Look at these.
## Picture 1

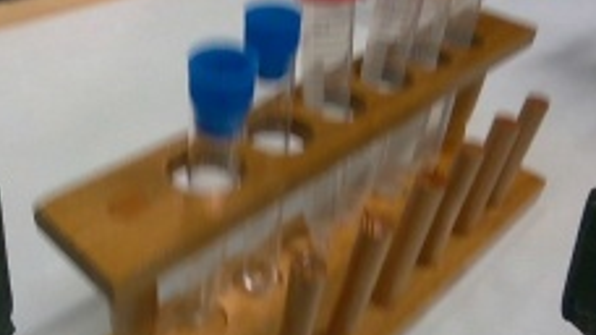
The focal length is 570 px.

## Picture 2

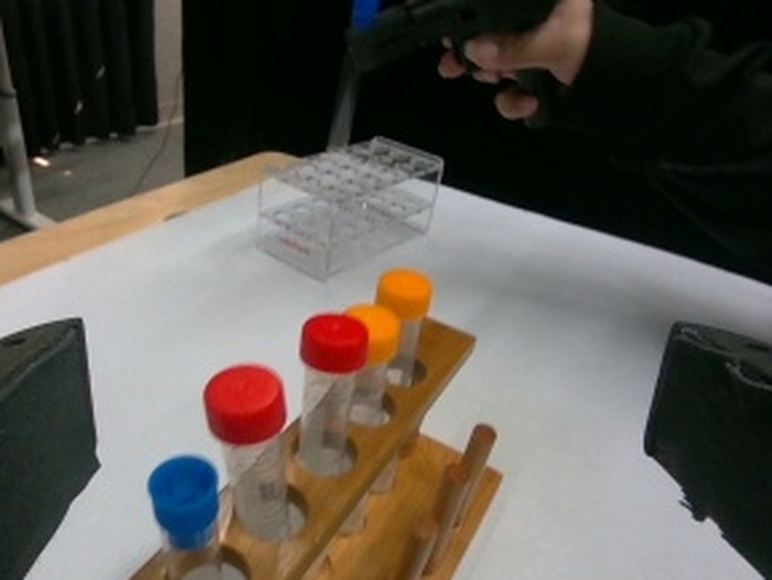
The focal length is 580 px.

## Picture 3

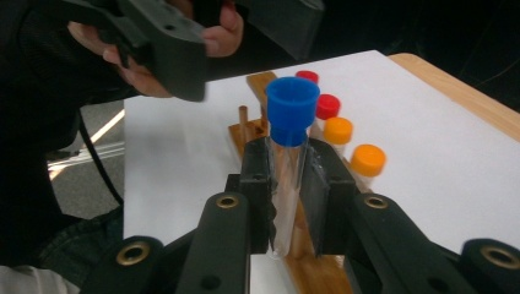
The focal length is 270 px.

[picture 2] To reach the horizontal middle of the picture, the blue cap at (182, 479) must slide right.
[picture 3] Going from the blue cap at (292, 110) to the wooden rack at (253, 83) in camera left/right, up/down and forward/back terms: 1.5 cm left, 6.6 cm up and 25.4 cm forward.
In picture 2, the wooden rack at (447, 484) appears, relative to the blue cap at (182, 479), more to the right.
